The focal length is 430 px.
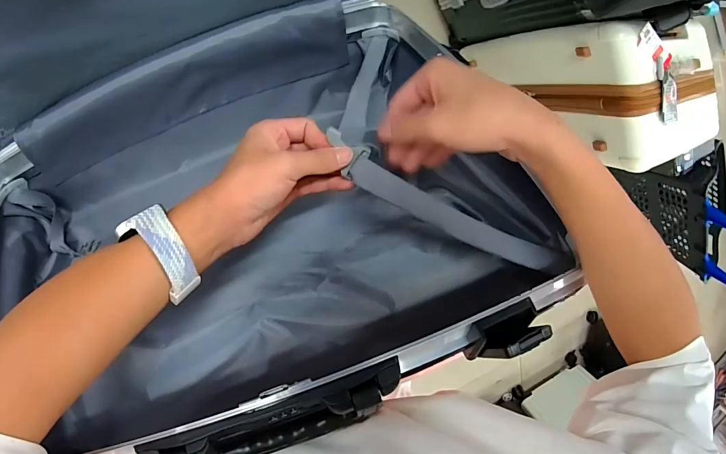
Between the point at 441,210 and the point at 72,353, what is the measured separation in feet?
0.966

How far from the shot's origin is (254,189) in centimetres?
28.9

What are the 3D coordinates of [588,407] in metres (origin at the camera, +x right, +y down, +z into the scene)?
(0.176, 0.125, 0.264)

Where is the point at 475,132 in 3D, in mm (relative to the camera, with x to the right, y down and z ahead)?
(74, -61, 265)

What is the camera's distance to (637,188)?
1.490 metres

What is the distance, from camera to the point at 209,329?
1.364 feet

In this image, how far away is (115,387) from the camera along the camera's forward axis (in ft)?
1.261

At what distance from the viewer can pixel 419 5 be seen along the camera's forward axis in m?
1.257

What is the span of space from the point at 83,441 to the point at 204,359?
7.02 inches

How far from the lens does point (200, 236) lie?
27.4cm

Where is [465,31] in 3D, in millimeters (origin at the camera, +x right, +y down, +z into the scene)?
(332, -593, 1169)

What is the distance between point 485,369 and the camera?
68.74 inches

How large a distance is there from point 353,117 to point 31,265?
0.454 metres

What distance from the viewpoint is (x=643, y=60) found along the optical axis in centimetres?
67.2

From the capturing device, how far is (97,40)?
0.378 metres
